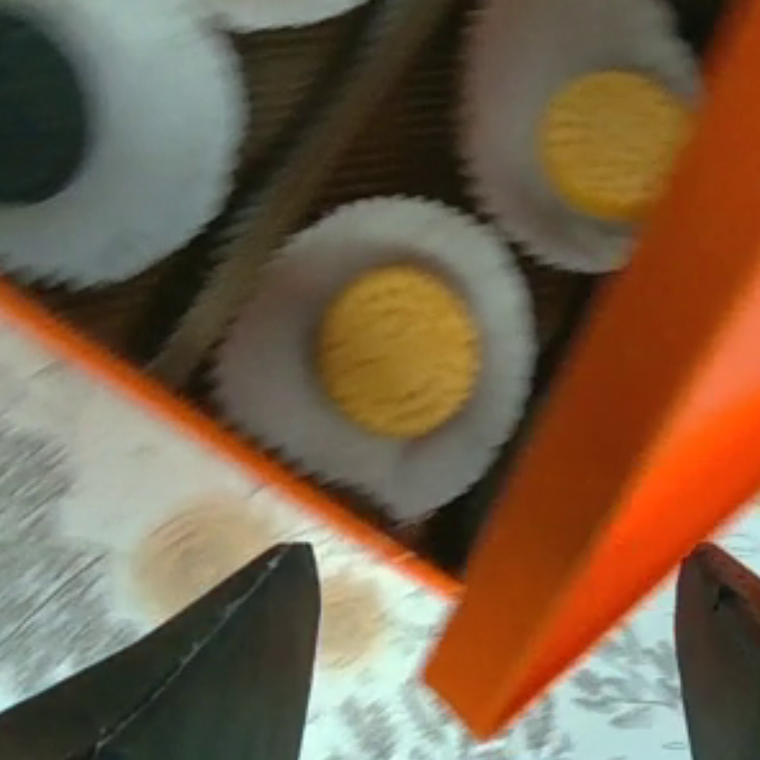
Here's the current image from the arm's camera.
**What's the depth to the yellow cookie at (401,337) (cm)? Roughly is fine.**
31 cm

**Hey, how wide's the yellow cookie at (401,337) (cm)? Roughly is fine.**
5 cm

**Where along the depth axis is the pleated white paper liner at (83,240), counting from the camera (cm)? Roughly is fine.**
28 cm

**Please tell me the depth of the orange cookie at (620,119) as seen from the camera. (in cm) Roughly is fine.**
33 cm

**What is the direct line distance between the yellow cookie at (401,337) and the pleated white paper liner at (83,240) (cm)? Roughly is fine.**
9 cm

